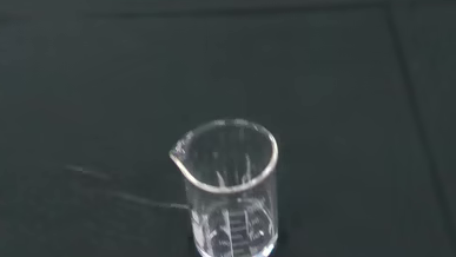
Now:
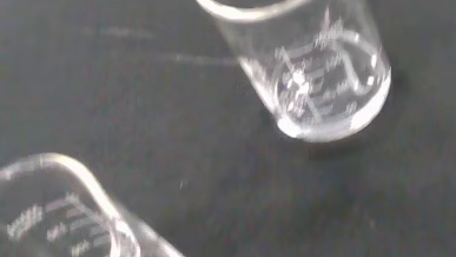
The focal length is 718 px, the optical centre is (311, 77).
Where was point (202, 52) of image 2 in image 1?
[145, 195]
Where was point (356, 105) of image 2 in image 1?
[256, 250]
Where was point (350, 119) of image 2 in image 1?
out of view
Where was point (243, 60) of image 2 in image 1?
[196, 212]
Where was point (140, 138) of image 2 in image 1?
[96, 252]
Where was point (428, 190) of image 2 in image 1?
out of view
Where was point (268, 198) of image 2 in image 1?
out of view
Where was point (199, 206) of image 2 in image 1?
out of view
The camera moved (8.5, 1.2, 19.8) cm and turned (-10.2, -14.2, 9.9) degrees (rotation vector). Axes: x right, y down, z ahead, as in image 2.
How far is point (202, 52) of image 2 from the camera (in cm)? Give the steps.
Match in image 1: (145, 195)
Lens distortion: small
With the camera's turn undone = (145, 195) rotated by (10.2, 14.2, -9.9) degrees = (337, 76)
Disparity in x = 337 − 202 = 135 px
Pixels from centre = 337 − 311 = 26 px
Depth = (focal length × move right − pixels from centre × move ahead) ÷ disparity = (718 × 8.5 − 26 × 19.8) ÷ 135 = (6103 − 514.8) ÷ 135 = 5588.2 ÷ 135 = 41.4 cm
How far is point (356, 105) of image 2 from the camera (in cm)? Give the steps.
Match in image 1: (256, 250)
Lens distortion: small
With the camera's turn undone = (256, 250) rotated by (10.2, 14.2, -9.9) degrees = (453, 112)
Disparity in x = 453 − 356 = 97 px
Pixels from centre = 453 − 311 = 142 px
Depth = (focal length × move right − pixels from centre × move ahead) ÷ disparity = (718 × 8.5 − 142 × 19.8) ÷ 97 = (6103 − 2811.6) ÷ 97 = 3291.4 ÷ 97 = 33.9 cm
